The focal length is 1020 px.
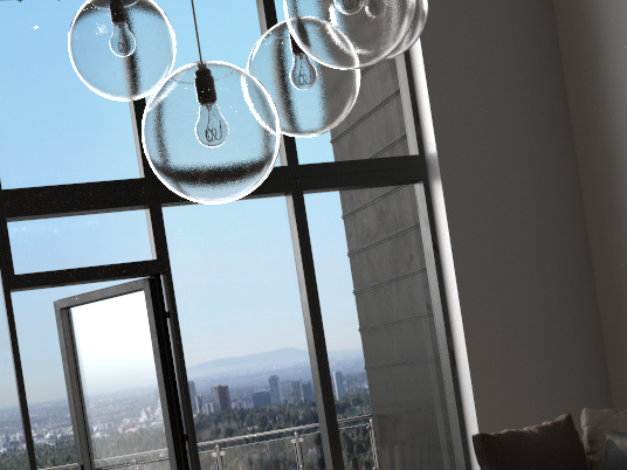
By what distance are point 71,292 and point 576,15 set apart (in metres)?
17.5

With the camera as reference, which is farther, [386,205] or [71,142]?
[386,205]

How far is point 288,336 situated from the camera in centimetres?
607

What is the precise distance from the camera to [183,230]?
5968mm

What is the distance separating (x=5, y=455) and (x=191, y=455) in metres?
1.02

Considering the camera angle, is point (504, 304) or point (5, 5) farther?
point (504, 304)

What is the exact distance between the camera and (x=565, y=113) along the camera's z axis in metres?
6.64

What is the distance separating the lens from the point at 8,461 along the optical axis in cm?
541

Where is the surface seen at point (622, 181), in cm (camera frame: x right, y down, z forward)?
(182, -30, 620)

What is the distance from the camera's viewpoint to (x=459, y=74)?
21.1ft

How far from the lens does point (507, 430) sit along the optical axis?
4.95 m

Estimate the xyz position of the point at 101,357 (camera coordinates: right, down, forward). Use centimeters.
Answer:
(-128, 73, 610)

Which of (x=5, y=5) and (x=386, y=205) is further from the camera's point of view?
(x=386, y=205)

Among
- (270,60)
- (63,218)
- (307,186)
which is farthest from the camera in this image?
(307,186)

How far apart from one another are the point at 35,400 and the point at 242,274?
17.2 m

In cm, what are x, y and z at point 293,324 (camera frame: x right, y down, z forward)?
(-12, 53, 609)

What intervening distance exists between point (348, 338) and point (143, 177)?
154 centimetres

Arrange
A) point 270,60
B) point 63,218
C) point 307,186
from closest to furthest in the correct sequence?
point 270,60 → point 63,218 → point 307,186

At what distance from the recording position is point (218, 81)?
1.71m

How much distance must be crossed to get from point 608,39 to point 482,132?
0.88 meters

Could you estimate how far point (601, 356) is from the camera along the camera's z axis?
6438 millimetres

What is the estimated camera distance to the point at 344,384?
6.13 m

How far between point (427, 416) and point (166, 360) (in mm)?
1669
